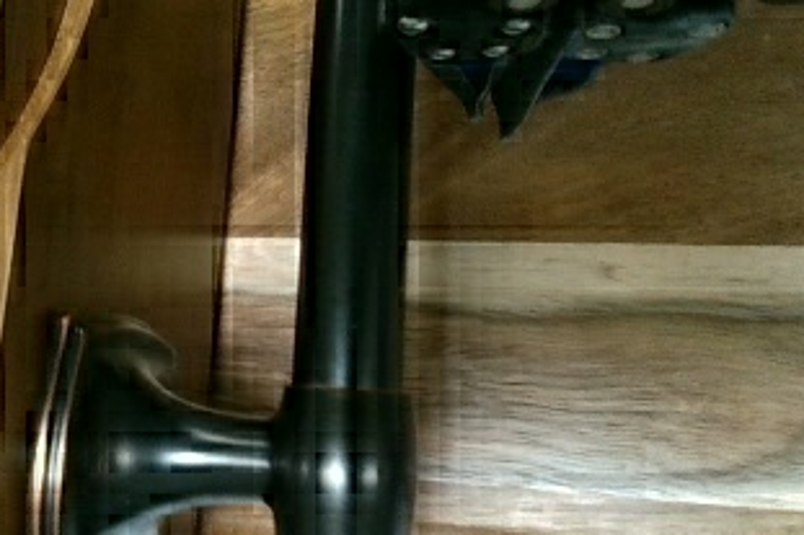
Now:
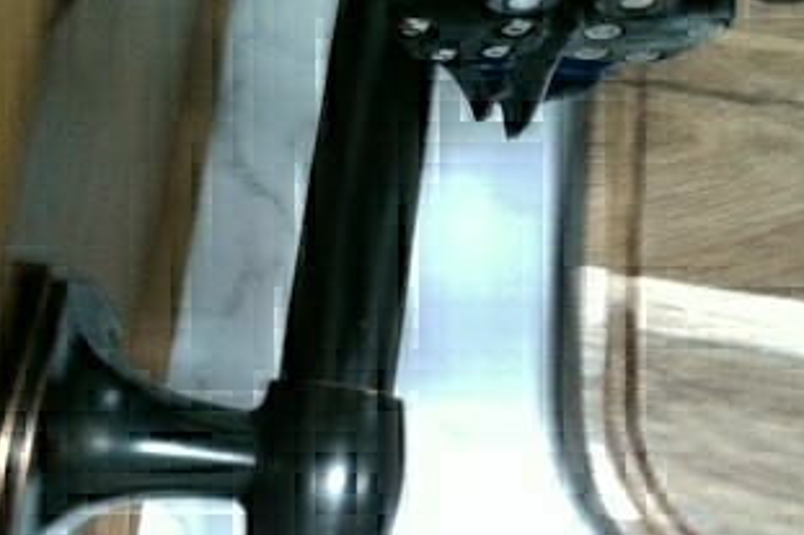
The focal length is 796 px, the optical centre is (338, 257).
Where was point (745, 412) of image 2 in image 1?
hidden
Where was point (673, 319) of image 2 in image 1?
hidden
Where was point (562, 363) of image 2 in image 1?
out of view
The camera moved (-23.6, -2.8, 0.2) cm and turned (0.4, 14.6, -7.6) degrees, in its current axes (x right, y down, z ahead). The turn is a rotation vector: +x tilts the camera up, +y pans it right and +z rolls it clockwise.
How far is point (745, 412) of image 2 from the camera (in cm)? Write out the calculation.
Match in image 1: hidden, so can't triangulate
Depth by eye ≈ 20.7 cm
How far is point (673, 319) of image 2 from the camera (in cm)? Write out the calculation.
Match in image 1: hidden, so can't triangulate
Depth by eye ≈ 21.1 cm
